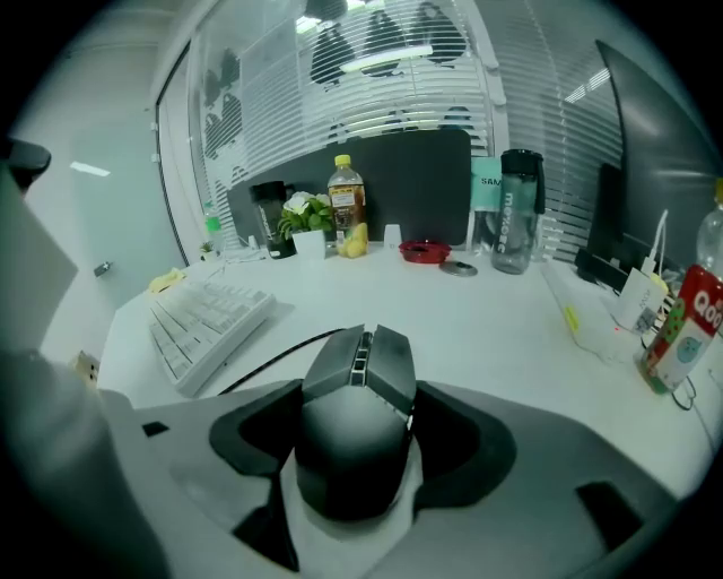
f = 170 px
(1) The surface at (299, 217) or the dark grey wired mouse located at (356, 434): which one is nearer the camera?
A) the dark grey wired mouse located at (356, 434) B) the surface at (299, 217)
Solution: A
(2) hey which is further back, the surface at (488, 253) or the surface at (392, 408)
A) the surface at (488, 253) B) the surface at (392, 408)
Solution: A
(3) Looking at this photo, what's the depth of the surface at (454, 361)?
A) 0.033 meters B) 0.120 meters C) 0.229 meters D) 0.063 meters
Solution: B
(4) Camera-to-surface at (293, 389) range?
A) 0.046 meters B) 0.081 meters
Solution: B
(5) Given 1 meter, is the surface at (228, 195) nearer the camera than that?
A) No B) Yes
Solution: B
